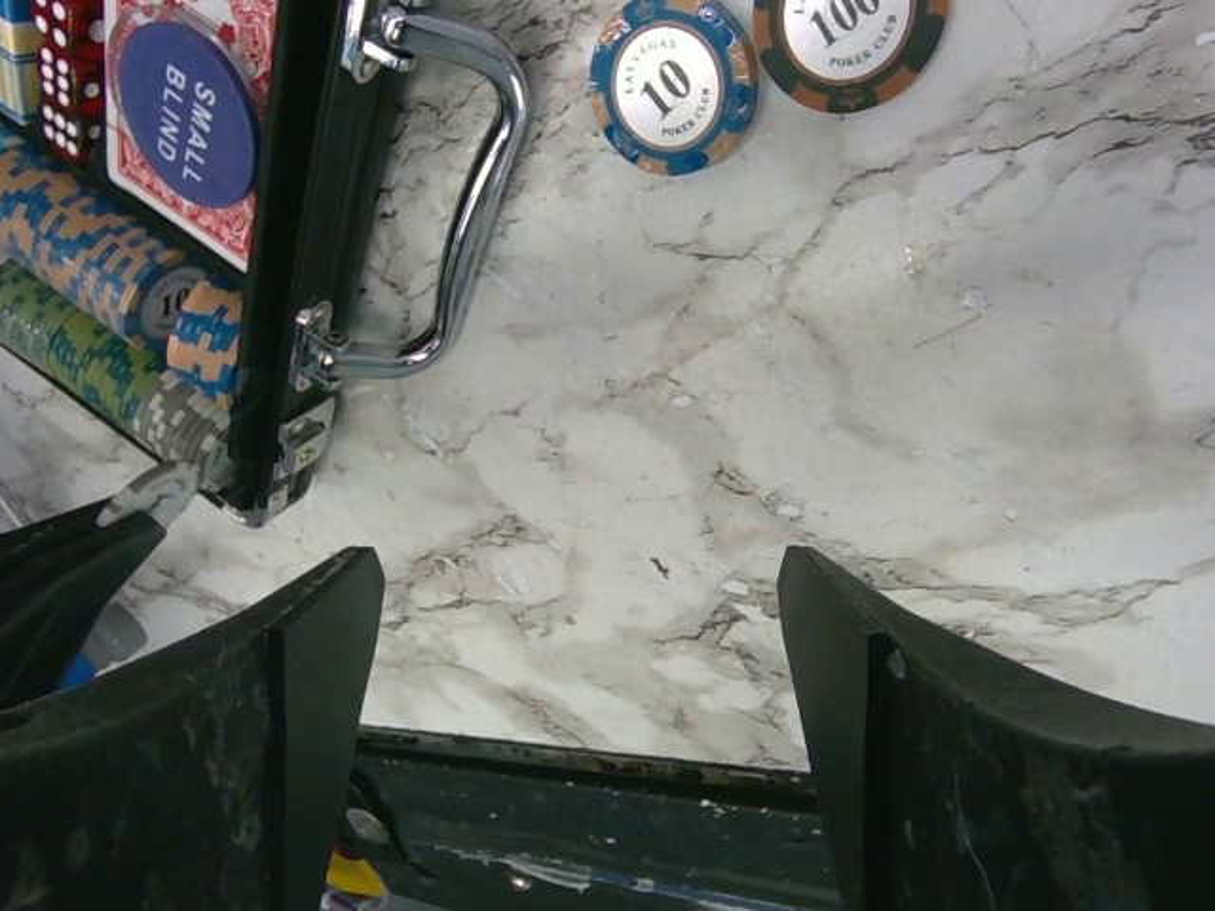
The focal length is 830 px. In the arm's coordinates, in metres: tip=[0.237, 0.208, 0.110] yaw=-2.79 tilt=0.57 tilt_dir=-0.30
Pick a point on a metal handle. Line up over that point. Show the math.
Metal handle: pixel (420, 42)
Spot straight below the gripper: (758, 364)
Offset right in the picture ≈ -0.076 m
Offset up in the picture ≈ 0.079 m
Picture right, in the arm's axes = (cos(yaw), sin(yaw)) = (cos(-2.79), sin(-2.79)) = (-0.939, -0.344)
Picture up, in the arm's axes = (-sin(yaw), cos(yaw)) = (0.344, -0.939)
Move = offset right · picture right + offset up · picture up = -0.076 · (-0.939, -0.344) + 0.079 · (0.344, -0.939) = (0.099, -0.048) m
New position = tip + move = (0.237, 0.208) + (0.099, -0.048) = (0.336, 0.160) m
Distance to move = √(0.099² + (-0.048)²) = 0.110 m
Lined up before the move (within 0.02 m)? 0.110 ≥ 0.02, so no
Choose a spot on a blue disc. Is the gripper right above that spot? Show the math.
Blue disc: pixel (671, 61)
Spot straight below the gripper: (758, 364)
Offset right in the picture ≈ -0.024 m
Offset up in the picture ≈ 0.075 m
Picture right, in the arm's axes = (cos(yaw), sin(yaw)) = (cos(-2.79), sin(-2.79)) = (-0.939, -0.344)
Picture up, in the arm's axes = (-sin(yaw), cos(yaw)) = (0.344, -0.939)
Move = offset right · picture right + offset up · picture up = -0.024 · (-0.939, -0.344) + 0.075 · (0.344, -0.939) = (0.048, -0.062) m
New position = tip + move = (0.237, 0.208) + (0.048, -0.062) = (0.285, 0.146) m
Distance to move = √(0.048² + (-0.062)²) = 0.078 m
Lined up (within 0.02 m)? 0.078 ≥ 0.02, so no
